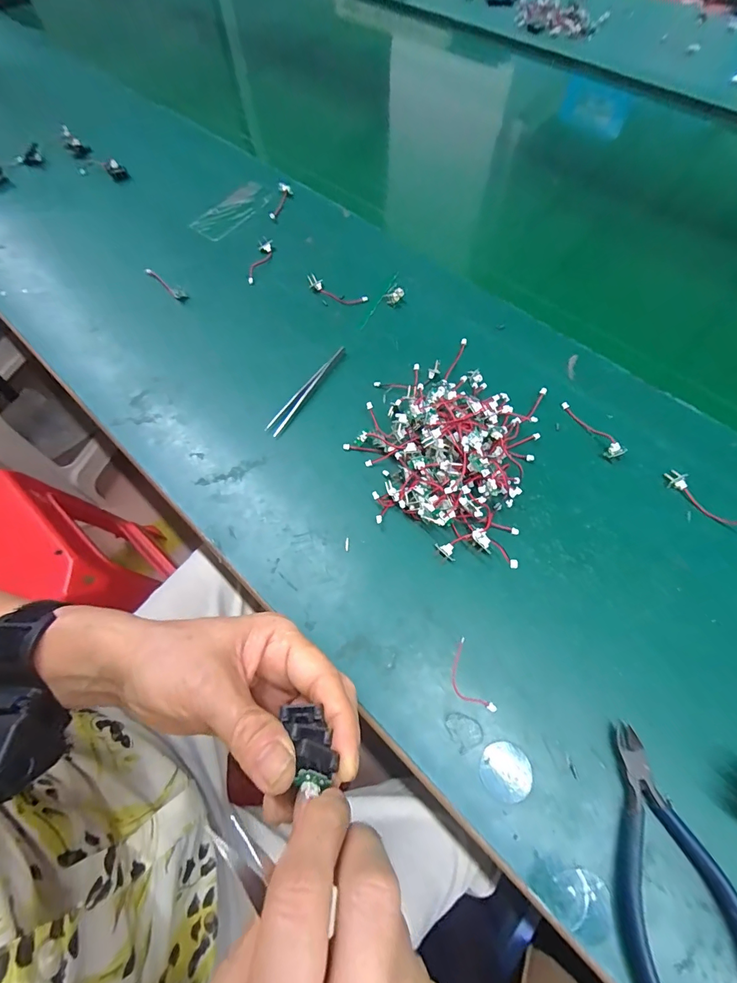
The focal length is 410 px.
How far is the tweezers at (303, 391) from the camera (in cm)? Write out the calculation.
Opposite edges: (341, 347), (270, 434)
Real size across the view: about 9.7 cm
Size in pixels = sqrt((341 - 270)^2 + (434 - 347)^2) = 112 px
Distance = focal length * real size / size in pixels = 410 * 9.7 / 112 = 35.5 cm
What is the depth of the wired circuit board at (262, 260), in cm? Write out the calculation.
Opposite edges: (270, 240), (251, 285)
Real size across the view: about 5.1 cm
Size in pixels = sqrt((270 - 251)^2 + (285 - 240)^2) = 49 px
Distance = focal length * real size / size in pixels = 410 * 5.1 / 49 = 42.7 cm
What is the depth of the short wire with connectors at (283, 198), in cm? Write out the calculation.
Opposite edges: (287, 183), (274, 222)
Real size across the view: about 4.5 cm
Size in pixels = sqrt((287 - 274)^2 + (222 - 183)^2) = 41 px
Distance = focal length * real size / size in pixels = 410 * 4.5 / 41 = 45.0 cm
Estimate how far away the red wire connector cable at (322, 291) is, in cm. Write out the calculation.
Opposite edges: (306, 277), (368, 302)
Real size across the view: about 6.4 cm
Size in pixels = sqrt((368 - 306)^2 + (302 - 277)^2) = 67 px
Distance = focal length * real size / size in pixels = 410 * 6.4 / 67 = 39.2 cm
